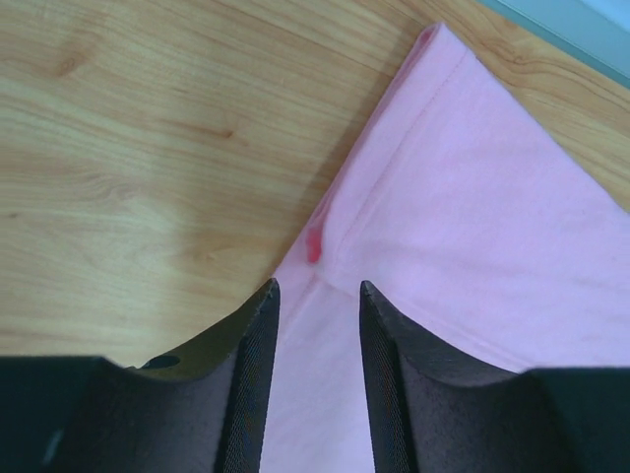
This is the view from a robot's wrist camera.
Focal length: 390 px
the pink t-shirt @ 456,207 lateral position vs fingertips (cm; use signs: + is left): -7.0
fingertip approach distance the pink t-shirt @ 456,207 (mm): 59
